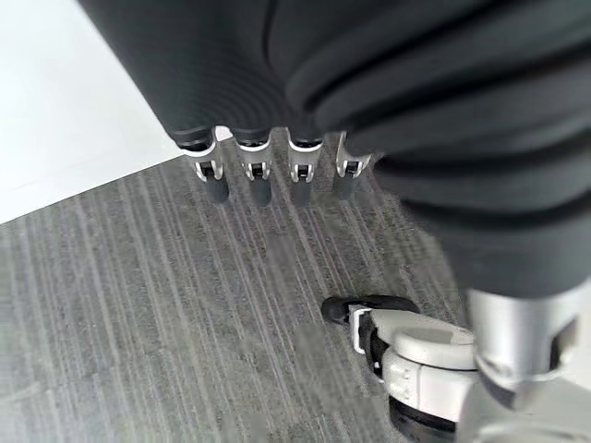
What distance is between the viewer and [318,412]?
0.57 meters

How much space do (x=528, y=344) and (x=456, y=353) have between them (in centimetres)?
20.9

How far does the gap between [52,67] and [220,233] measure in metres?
0.37

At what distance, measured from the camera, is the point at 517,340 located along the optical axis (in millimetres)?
72

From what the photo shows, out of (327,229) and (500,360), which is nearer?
(500,360)

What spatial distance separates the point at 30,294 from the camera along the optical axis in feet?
2.07

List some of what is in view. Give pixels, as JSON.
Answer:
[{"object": "striped grey floor", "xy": [139, 305]}]

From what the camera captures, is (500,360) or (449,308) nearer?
(500,360)

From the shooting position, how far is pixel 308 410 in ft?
1.89

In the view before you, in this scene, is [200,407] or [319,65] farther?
[200,407]

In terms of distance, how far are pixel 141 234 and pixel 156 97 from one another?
0.65 meters

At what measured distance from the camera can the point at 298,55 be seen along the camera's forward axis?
51 millimetres

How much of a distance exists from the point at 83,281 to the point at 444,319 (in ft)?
2.53

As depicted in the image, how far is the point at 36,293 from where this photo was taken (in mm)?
631

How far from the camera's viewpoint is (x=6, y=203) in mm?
638

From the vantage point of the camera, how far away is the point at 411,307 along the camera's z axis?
565mm

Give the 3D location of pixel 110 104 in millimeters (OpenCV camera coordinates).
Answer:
(-321, -225, 482)

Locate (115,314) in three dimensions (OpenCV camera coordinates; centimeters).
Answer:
(-39.9, 16.2, 61.9)
